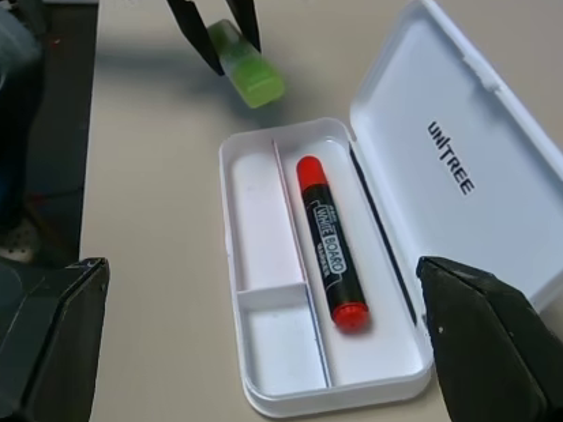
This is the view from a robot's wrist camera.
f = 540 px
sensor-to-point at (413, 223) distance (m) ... 0.288
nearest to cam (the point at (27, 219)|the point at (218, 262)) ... point at (218, 262)
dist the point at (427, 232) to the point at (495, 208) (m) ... 0.046
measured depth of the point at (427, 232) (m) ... 0.277
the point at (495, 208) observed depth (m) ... 0.235
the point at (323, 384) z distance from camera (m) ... 0.242
